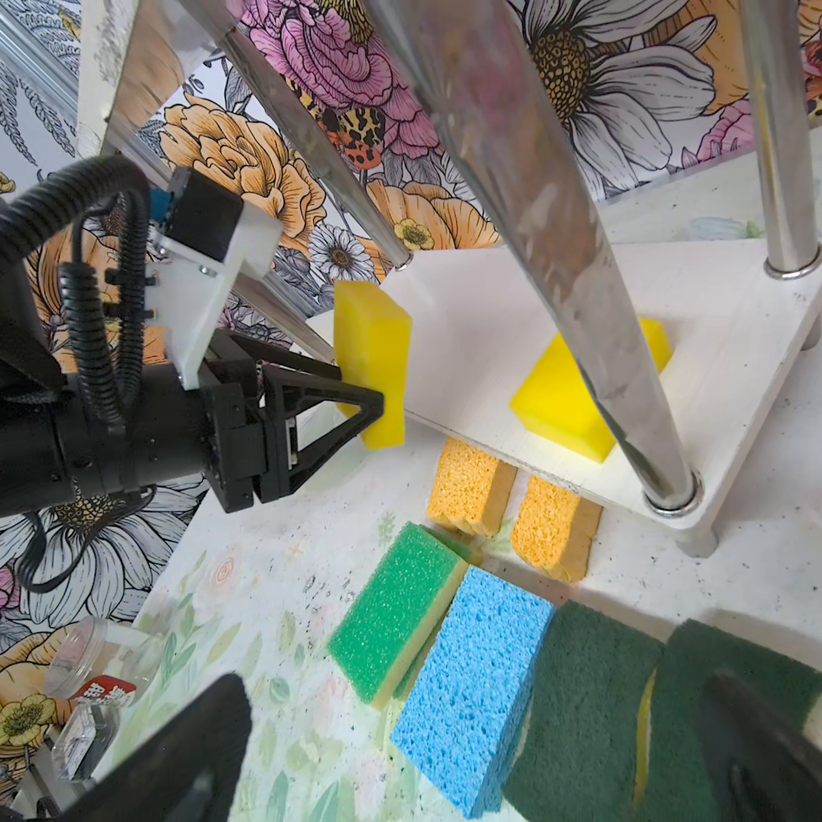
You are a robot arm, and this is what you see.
Camera's view: is leftward or rightward the way to push the green sponge seen at <570, 780> so it ends up touching the green-topped sponge seen at <388, 623>?
leftward
If the camera had to face away from the green sponge seen at <570, 780>, which way would it rotate, right or left?
left
